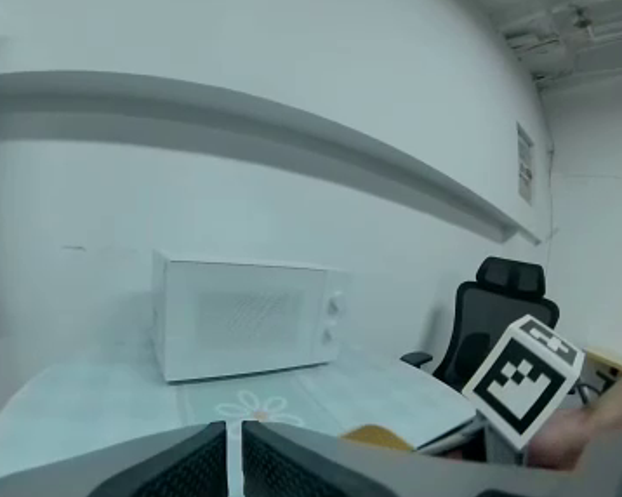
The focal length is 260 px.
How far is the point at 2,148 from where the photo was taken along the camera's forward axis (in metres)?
0.44

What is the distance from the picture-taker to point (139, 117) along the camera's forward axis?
2.231 feet

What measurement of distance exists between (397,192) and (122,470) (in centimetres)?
132.9

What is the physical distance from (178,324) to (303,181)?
0.72m

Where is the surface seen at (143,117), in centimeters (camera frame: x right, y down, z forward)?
(-48.8, -43.8, 68.6)

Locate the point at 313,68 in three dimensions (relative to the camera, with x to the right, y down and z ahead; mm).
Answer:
(38, -591, 827)

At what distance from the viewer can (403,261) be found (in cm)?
131.3

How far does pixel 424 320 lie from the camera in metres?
1.46

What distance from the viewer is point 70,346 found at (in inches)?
22.21

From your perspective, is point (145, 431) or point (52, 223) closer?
point (145, 431)

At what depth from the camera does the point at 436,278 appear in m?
1.48

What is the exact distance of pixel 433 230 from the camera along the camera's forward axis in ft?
4.67

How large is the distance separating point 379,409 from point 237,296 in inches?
14.82

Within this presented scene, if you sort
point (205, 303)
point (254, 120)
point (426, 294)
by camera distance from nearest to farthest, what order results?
point (205, 303), point (254, 120), point (426, 294)

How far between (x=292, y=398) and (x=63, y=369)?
49.3 cm

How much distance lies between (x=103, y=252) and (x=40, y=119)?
0.49m

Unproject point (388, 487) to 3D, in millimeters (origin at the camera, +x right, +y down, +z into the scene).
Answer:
(24, 57, 51)

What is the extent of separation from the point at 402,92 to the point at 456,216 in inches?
30.91

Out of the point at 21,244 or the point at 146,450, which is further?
the point at 21,244

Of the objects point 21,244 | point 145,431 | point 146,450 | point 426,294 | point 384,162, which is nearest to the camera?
point 146,450

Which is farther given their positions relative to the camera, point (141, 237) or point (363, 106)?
point (363, 106)

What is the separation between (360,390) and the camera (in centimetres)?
56.4

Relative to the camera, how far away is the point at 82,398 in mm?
286
